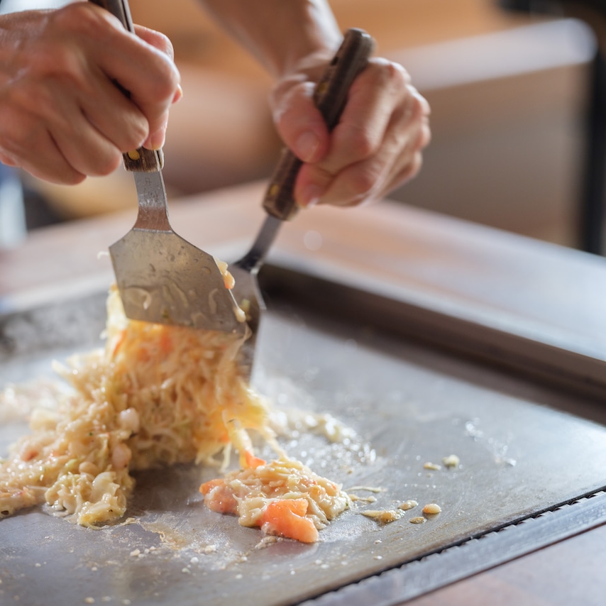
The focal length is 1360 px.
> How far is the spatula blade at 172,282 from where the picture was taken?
0.827 meters
